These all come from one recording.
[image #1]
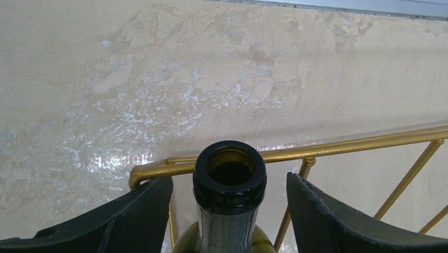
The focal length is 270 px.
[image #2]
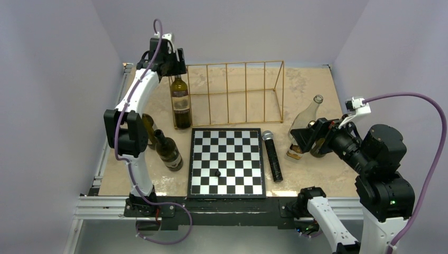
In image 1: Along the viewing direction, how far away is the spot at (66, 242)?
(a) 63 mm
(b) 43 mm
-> a
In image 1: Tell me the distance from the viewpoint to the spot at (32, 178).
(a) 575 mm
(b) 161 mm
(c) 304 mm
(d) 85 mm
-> c
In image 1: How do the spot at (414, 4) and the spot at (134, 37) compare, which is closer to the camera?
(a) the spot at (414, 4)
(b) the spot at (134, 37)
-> b
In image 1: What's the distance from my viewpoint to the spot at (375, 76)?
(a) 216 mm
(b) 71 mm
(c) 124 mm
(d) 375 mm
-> d
